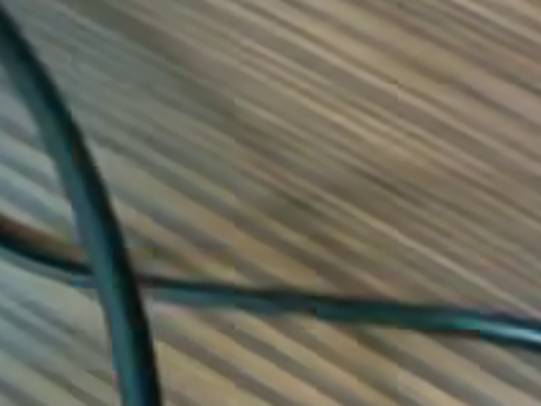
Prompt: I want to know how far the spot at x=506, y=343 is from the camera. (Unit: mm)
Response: 125 mm

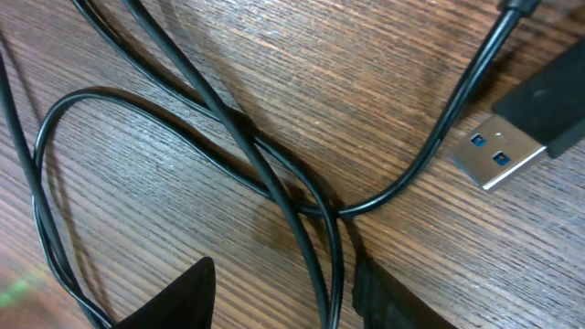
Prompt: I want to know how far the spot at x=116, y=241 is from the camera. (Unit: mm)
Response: 136 mm

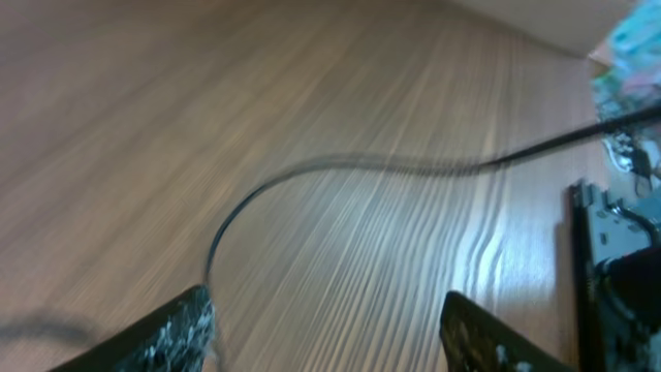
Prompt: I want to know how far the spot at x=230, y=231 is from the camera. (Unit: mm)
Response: 292 mm

